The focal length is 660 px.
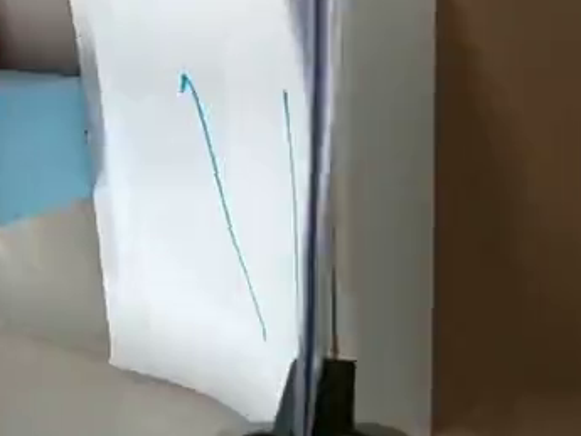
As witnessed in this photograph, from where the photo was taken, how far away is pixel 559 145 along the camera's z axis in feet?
0.740

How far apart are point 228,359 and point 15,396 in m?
0.121

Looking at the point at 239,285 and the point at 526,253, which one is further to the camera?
the point at 239,285

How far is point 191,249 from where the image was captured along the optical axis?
0.329 metres

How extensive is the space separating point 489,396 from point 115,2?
0.792 ft

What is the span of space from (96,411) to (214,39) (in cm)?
19.9

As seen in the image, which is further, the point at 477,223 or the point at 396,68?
the point at 477,223

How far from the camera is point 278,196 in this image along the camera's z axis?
29.2 cm

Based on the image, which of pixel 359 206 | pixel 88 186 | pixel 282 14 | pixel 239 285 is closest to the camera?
pixel 359 206

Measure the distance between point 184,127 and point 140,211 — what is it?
0.056 meters

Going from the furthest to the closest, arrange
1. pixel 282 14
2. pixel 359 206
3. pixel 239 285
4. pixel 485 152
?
pixel 239 285
pixel 282 14
pixel 485 152
pixel 359 206

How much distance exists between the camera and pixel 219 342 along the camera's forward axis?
0.337m

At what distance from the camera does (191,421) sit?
13.18 inches

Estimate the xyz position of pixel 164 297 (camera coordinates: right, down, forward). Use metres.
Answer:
(-0.064, 0.040, 0.348)

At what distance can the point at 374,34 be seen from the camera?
17.9 centimetres

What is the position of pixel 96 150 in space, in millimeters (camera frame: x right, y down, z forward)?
(-97, -34, 339)

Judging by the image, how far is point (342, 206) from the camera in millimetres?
172

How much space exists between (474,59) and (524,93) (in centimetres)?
2.2

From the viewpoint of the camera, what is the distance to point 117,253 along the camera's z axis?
1.167 ft

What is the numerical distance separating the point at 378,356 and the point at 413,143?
7.6 cm

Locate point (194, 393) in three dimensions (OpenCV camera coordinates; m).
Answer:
(-0.049, 0.092, 0.355)

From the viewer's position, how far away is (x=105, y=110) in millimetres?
328

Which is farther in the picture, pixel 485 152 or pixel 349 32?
pixel 485 152
